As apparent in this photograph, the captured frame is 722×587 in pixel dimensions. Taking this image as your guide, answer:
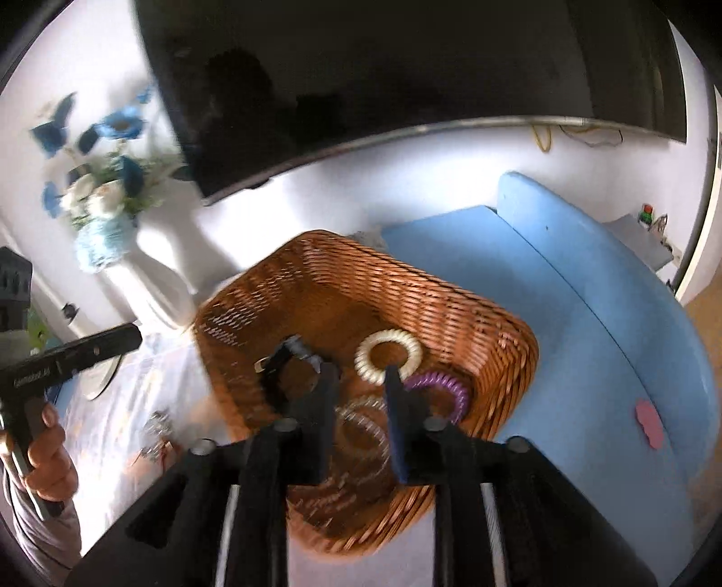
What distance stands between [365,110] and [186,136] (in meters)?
0.176

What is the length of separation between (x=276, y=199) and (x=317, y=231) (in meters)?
0.097

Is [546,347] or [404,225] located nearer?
[546,347]

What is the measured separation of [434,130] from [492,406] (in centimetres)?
24.6

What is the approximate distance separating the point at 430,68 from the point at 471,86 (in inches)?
1.80

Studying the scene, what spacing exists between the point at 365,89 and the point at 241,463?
27.4 cm

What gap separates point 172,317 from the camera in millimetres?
339

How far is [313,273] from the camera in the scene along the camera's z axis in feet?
1.120

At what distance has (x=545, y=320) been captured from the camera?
0.231 meters

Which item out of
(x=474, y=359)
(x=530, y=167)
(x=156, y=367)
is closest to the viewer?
(x=474, y=359)

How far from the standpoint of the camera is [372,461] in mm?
169

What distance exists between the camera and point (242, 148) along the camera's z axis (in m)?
0.220

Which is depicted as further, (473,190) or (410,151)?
(473,190)

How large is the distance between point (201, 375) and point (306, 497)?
23.2 cm

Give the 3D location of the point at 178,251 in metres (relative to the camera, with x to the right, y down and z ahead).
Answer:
(-0.296, -0.081, 0.381)

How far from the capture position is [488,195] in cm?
39.5

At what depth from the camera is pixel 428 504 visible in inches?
4.22

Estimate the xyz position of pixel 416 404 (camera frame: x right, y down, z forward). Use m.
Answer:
(0.020, 0.036, 0.089)

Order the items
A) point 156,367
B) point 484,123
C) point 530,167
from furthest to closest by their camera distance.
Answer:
1. point 530,167
2. point 156,367
3. point 484,123

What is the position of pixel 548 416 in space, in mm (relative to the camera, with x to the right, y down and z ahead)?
(151, 92, 169)

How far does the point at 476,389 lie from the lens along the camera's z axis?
0.618 feet

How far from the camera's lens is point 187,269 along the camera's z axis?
40.6cm
